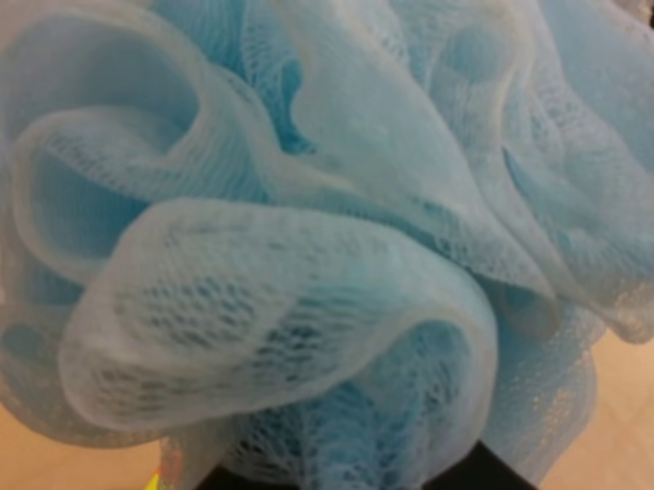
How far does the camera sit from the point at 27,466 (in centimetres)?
40.8

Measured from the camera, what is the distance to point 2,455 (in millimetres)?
411

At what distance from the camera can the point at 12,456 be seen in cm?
41.1

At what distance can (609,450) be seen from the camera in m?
0.49

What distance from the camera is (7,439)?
420mm

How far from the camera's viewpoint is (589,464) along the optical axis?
47.9cm

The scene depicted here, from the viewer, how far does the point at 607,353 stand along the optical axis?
565mm
